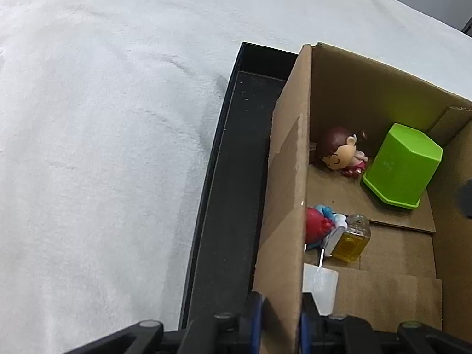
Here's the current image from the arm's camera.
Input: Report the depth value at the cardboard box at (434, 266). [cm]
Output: 25.5 cm
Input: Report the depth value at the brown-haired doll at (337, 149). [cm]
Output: 24.1 cm
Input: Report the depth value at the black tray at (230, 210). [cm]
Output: 23.6 cm
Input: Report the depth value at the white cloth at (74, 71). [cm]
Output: 25.7 cm
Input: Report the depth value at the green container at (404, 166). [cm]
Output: 23.0 cm
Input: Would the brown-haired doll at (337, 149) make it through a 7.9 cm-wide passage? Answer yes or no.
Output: yes
